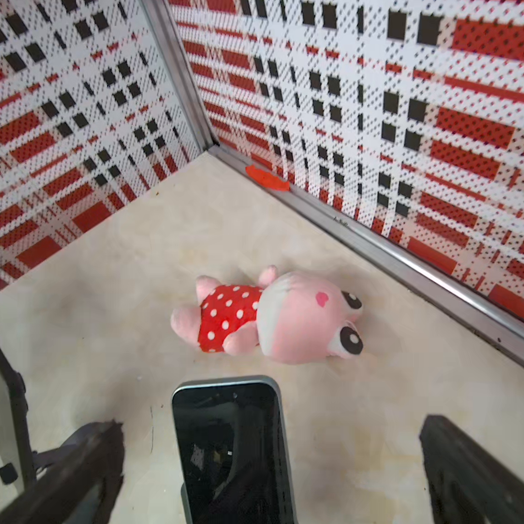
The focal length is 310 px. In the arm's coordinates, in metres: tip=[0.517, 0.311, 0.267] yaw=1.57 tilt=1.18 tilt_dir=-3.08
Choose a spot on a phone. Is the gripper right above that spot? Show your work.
Phone: at (237, 499)
Going straight down, the gripper lands at: (314, 516)
Offset right in the image: about -0.044 m
Offset up in the image: about 0.001 m
Image right, in the arm's axes = (cos(yaw), sin(yaw)) = (cos(1.57), sin(1.57)) = (0.001, 1.000)
Image up, in the arm's axes = (-sin(yaw), cos(yaw)) = (-1.000, 0.001)
Move = offset right * image right + offset up * image up = -0.044 * (0.001, 1.000) + 0.001 * (-1.000, 0.001) = (-0.001, -0.044) m
Target = tip + move = (0.517, 0.311) + (-0.001, -0.044) = (0.516, 0.267) m
Length of the move = sqrt((-0.001)^2 + (-0.044)^2) = 0.044 m
Lined up (within 0.02 m)? 0.044 >= 0.02, so no
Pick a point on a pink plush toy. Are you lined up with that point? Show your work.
Pink plush toy: at (292, 314)
Going straight down, the gripper lands at: (314, 516)
Offset right in the image: about -0.002 m
Offset up in the image: about 0.143 m
Image right, in the arm's axes = (cos(yaw), sin(yaw)) = (cos(1.57), sin(1.57)) = (0.001, 1.000)
Image up, in the arm's axes = (-sin(yaw), cos(yaw)) = (-1.000, 0.001)
Move = offset right * image right + offset up * image up = -0.002 * (0.001, 1.000) + 0.143 * (-1.000, 0.001) = (-0.143, -0.002) m
Target = tip + move = (0.517, 0.311) + (-0.143, -0.002) = (0.374, 0.309) m
Length of the move = sqrt((-0.143)^2 + (-0.002)^2) = 0.143 m
Lined up (within 0.02 m)? 0.143 >= 0.02, so no
